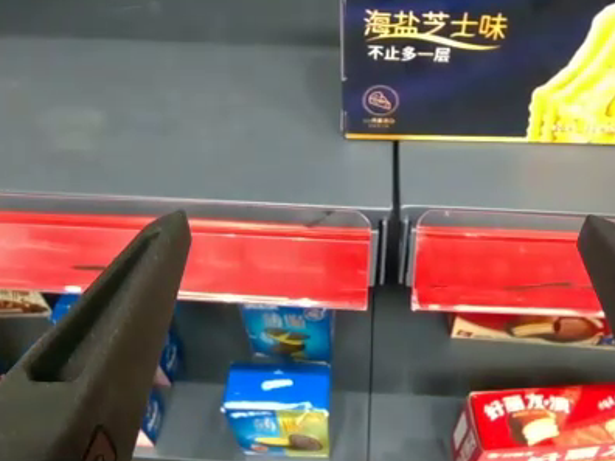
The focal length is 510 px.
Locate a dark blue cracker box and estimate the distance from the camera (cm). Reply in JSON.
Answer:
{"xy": [531, 51], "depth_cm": 21.7}

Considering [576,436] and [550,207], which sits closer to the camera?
[550,207]

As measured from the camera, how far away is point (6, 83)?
12.37 inches

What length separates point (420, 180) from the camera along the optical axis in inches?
9.44

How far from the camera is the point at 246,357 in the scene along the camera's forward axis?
62.5 cm

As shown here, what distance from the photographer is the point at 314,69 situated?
1.005 ft

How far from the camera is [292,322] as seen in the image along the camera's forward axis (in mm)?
549

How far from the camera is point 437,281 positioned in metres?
0.234

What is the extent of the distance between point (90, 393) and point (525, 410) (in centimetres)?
46.9

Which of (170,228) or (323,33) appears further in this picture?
(323,33)

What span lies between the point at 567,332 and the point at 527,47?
47.6cm

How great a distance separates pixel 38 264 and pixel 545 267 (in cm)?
24.1

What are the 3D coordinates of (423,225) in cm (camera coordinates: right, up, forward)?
(5.2, 0.2, 22.3)

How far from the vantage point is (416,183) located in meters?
0.238

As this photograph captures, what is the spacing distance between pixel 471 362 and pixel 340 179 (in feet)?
1.437

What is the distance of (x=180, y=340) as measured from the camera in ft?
2.124

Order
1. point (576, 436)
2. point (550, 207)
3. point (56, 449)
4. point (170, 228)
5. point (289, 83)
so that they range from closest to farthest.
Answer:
point (56, 449), point (170, 228), point (550, 207), point (289, 83), point (576, 436)

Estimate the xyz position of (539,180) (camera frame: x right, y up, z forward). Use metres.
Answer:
(0.112, 0.024, 0.235)
